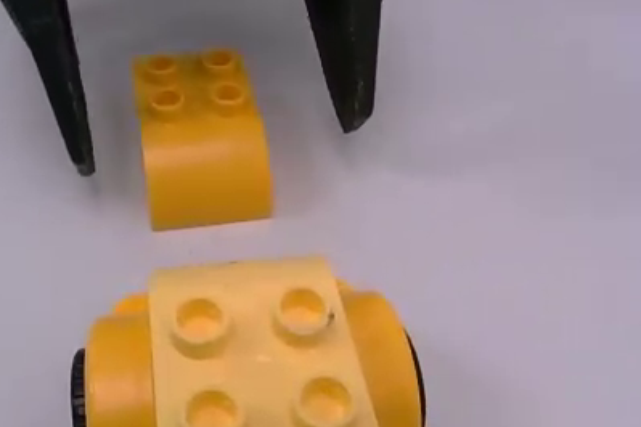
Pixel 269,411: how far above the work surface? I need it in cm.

3.9 cm.

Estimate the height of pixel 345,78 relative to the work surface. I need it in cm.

2.9 cm.

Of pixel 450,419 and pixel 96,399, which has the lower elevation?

Pixel 450,419.

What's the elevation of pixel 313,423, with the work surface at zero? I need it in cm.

4.2 cm.

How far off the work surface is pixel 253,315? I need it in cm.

3.9 cm.

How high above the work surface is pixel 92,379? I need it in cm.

3.3 cm.

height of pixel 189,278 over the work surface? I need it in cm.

3.8 cm.

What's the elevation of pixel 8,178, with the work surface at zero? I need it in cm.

0.0 cm.

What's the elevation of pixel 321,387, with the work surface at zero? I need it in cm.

4.1 cm.

